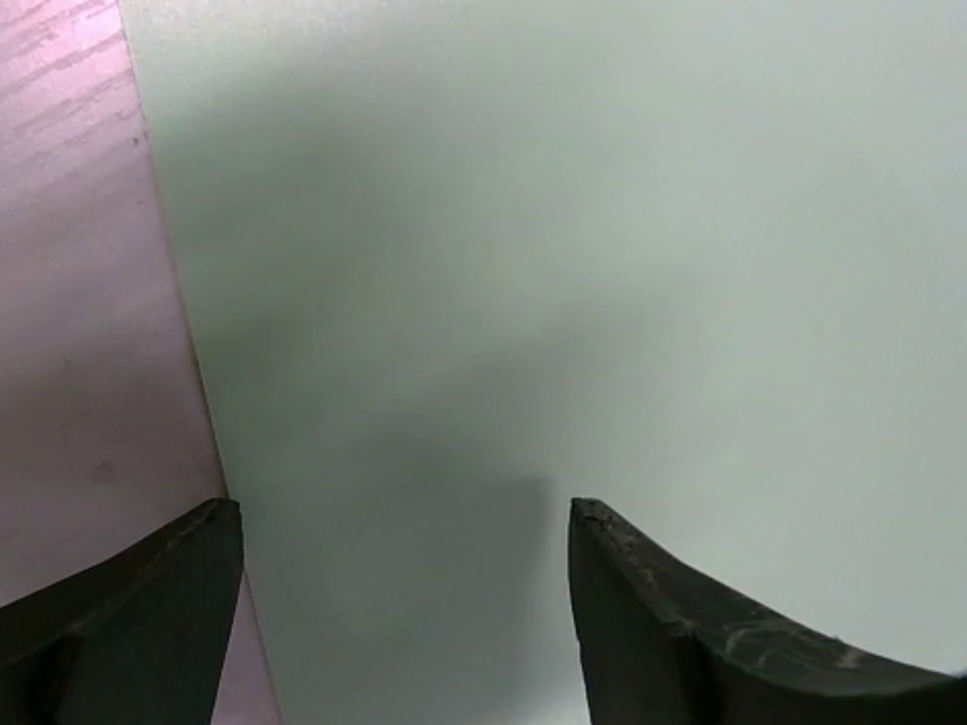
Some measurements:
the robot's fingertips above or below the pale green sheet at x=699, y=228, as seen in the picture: below
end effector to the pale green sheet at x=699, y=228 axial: 48 mm
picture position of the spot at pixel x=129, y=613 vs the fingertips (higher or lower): lower
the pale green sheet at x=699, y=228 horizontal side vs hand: right
